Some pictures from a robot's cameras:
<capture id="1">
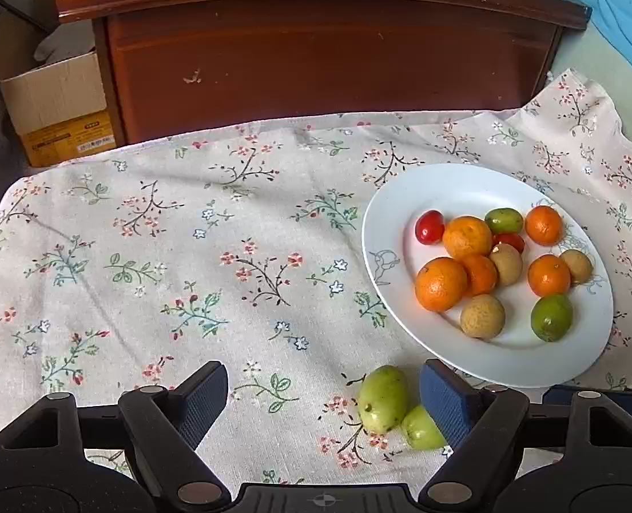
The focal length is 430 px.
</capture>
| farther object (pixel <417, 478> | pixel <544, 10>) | pixel <544, 10> |
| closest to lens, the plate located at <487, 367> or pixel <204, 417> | pixel <204, 417> |
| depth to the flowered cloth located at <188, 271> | 0.274 metres |
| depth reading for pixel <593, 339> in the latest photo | 0.250 metres |
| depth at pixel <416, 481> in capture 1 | 0.196 metres |
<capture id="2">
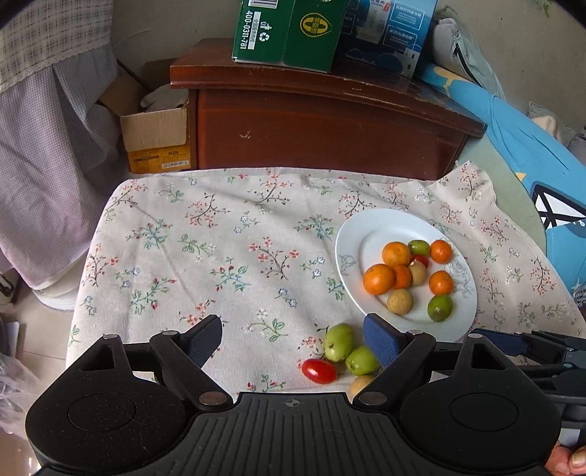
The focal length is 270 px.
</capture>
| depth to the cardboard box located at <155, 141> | 0.411 metres |
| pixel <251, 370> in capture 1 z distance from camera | 0.234 metres |
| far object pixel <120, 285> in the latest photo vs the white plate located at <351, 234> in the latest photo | the white plate located at <351, 234> in the latest photo |
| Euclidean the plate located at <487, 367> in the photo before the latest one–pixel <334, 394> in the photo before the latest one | 0.091 metres |
